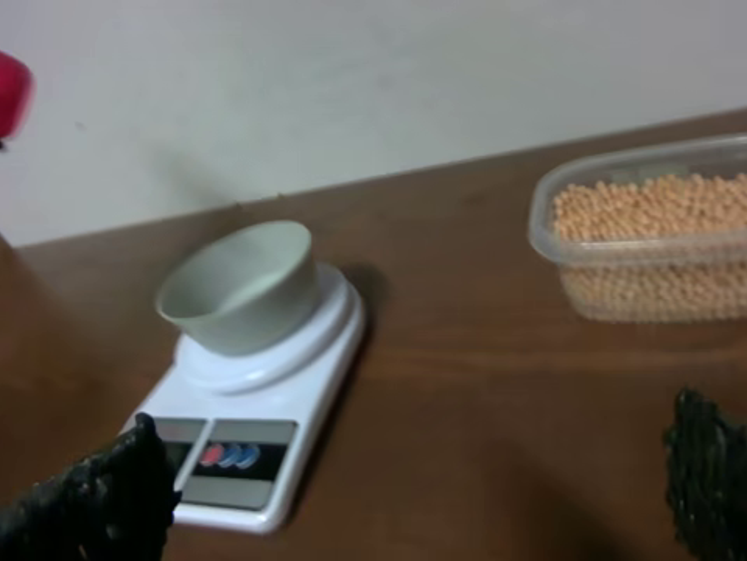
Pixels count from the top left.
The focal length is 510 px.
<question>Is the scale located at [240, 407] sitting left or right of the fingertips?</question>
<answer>left</answer>
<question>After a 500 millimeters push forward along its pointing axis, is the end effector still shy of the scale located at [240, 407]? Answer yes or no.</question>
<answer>no</answer>
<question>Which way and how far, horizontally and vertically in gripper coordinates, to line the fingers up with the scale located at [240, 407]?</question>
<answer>113 millimeters left, 151 millimeters down</answer>
